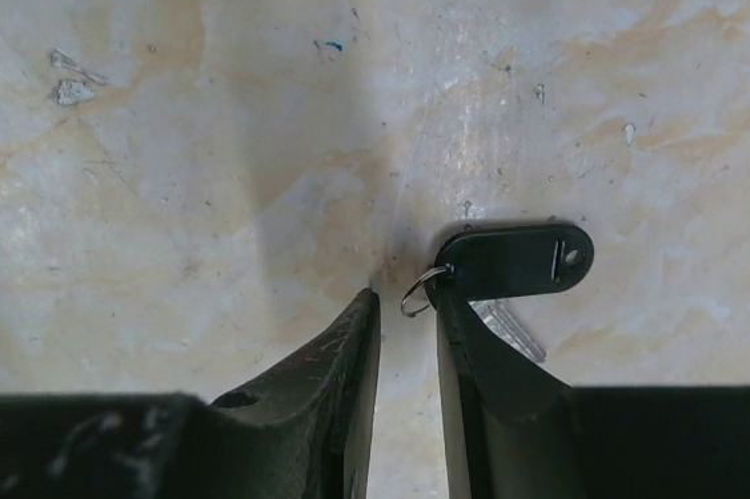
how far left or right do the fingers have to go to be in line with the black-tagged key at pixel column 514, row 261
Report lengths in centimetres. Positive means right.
+3.0

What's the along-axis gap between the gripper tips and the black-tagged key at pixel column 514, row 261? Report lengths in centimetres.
0.8

